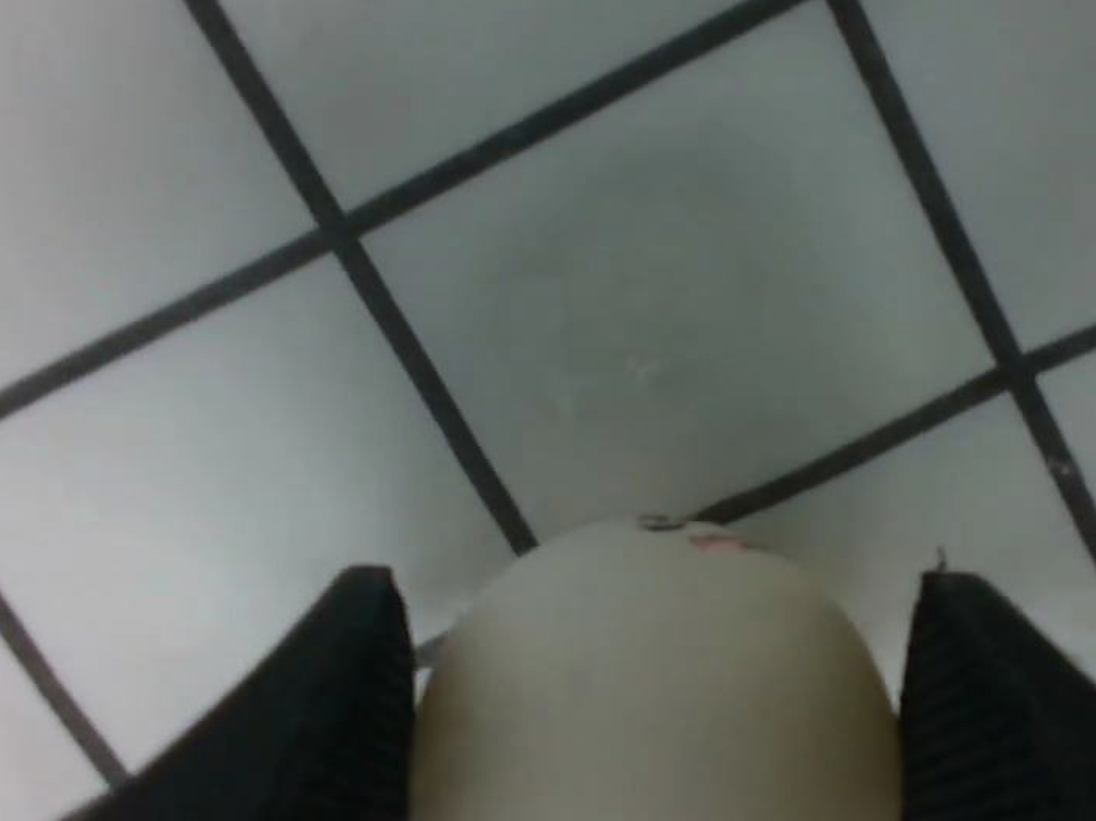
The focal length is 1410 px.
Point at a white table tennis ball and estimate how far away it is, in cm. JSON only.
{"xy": [654, 725], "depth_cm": 9.9}
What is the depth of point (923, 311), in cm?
12.4
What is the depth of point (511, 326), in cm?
12.5
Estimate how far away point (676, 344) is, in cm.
12.5
